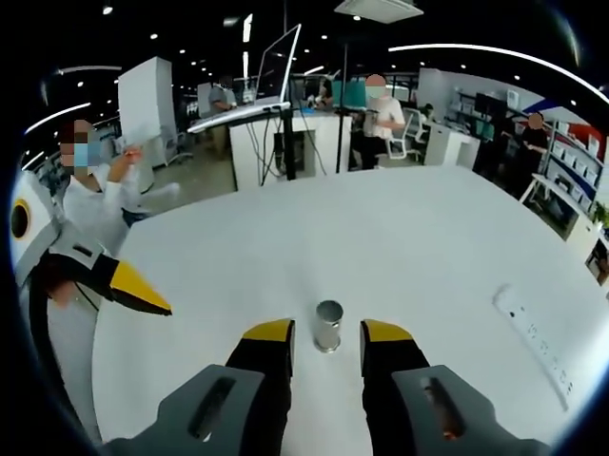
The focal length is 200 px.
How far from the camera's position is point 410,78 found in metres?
3.492

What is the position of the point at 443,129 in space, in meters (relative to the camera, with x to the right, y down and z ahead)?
(1.954, -1.572, 2.343)

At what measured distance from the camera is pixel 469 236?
29.9cm

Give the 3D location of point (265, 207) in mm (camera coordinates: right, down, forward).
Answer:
(-96, -45, 363)

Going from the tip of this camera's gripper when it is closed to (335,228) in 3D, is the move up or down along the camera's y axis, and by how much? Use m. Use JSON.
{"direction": "up", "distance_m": 0.067}

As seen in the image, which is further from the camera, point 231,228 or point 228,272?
point 231,228

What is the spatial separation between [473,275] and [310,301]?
9.45 inches

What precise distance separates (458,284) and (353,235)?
0.173 meters

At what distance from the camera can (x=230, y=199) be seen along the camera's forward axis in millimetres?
391

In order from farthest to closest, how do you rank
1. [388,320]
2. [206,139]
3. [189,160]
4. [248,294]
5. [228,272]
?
[206,139], [189,160], [228,272], [248,294], [388,320]

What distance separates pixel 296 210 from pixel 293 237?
77 millimetres

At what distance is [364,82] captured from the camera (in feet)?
4.005

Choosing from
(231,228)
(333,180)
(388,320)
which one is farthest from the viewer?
(333,180)

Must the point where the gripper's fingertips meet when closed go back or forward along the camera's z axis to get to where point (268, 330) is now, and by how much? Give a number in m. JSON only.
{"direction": "back", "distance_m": 0.034}

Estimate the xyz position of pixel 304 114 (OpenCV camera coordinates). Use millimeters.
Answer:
(-115, -1157, 1740)

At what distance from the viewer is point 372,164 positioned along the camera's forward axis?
1966 millimetres

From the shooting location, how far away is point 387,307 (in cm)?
20.1

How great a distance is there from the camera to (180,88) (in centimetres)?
269.5

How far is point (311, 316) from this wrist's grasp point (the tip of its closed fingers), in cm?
7.5

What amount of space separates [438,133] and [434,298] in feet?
10.823

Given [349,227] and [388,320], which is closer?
[388,320]

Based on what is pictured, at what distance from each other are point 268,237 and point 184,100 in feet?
15.554

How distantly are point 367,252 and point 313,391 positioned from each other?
0.192 meters

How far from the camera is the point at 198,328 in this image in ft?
0.567

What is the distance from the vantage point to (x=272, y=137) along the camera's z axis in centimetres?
162.3

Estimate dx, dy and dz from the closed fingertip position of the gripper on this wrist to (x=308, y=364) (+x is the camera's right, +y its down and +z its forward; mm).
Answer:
(-11, 59, 28)

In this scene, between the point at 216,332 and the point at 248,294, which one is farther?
the point at 248,294
